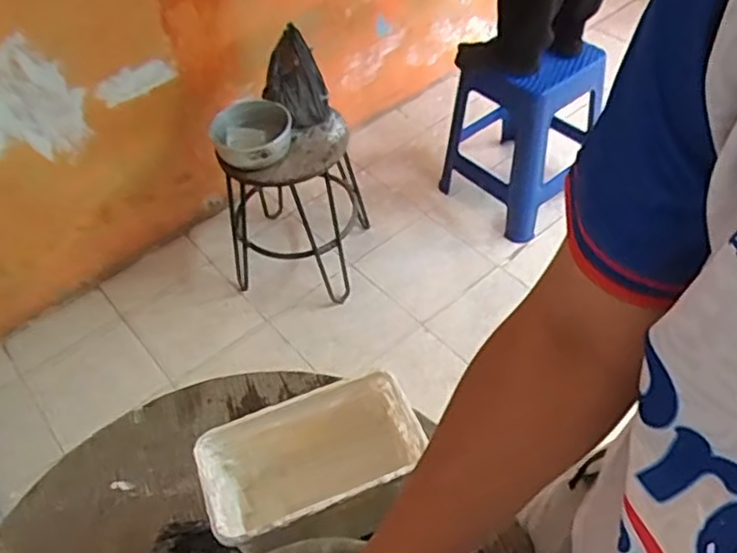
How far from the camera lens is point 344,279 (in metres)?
1.889

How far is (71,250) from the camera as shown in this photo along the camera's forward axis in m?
1.828

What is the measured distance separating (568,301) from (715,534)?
0.152 m

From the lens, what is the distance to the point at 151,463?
2.413 ft

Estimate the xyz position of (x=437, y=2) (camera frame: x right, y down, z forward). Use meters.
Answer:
(0.240, -0.950, 2.263)

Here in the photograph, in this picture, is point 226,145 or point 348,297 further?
point 348,297

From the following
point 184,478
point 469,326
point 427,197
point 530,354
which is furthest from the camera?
point 427,197

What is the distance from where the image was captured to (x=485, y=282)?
6.041 ft

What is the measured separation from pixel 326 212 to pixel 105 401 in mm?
861

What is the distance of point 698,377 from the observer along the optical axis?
25.8 centimetres

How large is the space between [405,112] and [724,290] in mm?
2266

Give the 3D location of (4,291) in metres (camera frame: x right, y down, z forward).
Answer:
(-0.997, 0.040, 1.754)

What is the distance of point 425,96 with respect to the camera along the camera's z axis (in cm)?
239.7

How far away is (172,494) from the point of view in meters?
0.707

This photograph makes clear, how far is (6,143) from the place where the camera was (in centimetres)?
156.1

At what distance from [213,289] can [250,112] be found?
0.582 m

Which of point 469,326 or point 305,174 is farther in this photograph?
point 469,326

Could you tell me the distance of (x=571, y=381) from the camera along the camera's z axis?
0.405 metres

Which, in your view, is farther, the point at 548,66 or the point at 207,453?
the point at 548,66

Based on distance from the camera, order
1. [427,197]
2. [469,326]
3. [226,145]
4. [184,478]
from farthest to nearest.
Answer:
[427,197]
[469,326]
[226,145]
[184,478]

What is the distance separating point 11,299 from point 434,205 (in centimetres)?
126.8

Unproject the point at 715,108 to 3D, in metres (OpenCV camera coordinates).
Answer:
(0.122, -0.059, 0.231)

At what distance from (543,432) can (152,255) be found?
178.1 centimetres
